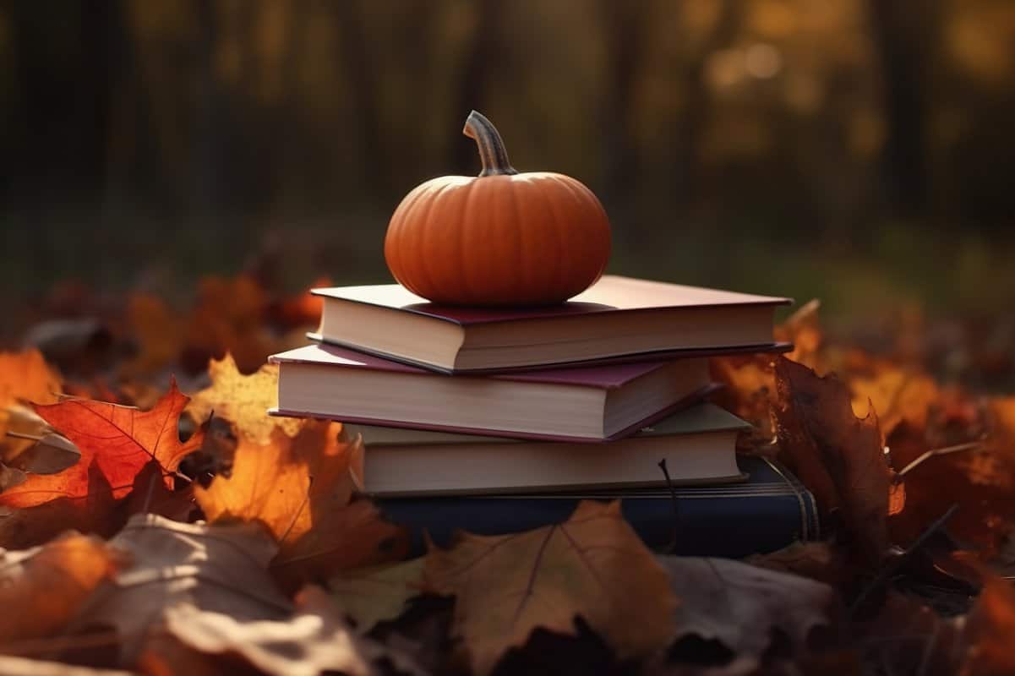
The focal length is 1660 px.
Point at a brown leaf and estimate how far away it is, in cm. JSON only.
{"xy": [555, 585], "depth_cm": 68.1}
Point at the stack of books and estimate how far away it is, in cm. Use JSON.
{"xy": [551, 410], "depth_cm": 75.9}
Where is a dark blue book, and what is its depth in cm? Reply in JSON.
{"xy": [644, 509], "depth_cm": 77.2}
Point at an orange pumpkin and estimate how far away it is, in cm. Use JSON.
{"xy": [498, 232], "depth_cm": 82.8}
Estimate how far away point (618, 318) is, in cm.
81.8
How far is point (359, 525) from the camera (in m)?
0.715
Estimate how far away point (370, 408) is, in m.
0.798
